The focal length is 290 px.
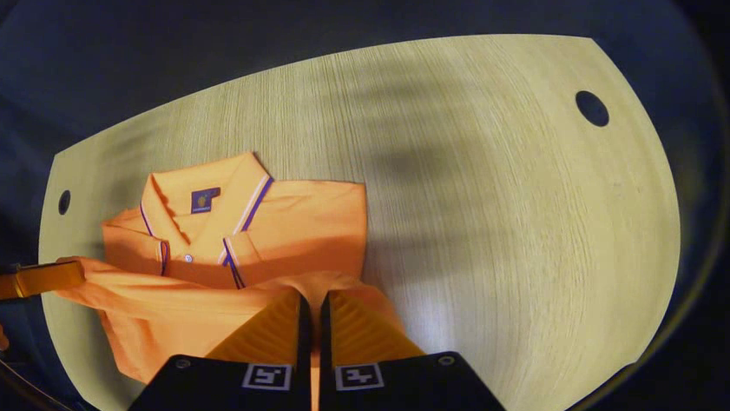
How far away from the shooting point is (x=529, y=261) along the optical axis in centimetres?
21.8

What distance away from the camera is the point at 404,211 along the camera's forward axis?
0.240 meters

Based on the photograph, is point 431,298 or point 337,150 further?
point 337,150

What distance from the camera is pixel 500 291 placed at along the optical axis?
21.3 centimetres

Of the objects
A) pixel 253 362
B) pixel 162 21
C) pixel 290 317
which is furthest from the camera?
pixel 162 21

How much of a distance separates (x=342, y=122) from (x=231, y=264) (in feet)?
0.625

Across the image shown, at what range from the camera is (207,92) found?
299 millimetres

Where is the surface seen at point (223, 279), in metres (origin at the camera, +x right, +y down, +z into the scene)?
(-0.125, 0.081, 0.224)

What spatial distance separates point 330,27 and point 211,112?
0.615ft

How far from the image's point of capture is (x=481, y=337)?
203 mm

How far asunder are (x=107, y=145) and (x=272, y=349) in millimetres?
455

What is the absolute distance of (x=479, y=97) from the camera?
0.268m

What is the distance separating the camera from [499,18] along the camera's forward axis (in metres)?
0.241

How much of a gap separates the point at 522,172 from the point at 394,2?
0.230 metres

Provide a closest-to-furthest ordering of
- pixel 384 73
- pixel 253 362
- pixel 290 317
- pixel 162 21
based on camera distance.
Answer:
1. pixel 253 362
2. pixel 290 317
3. pixel 162 21
4. pixel 384 73

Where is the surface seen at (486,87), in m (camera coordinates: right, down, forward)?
(0.147, -0.144, 0.272)

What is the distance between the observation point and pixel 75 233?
247mm

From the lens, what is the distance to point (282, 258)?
0.747ft

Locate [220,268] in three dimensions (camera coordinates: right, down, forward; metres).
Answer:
(-0.129, 0.070, 0.227)

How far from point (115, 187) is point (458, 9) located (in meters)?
0.509

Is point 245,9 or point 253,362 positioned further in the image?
point 245,9

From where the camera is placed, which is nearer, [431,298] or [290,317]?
[290,317]

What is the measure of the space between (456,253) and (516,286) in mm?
71
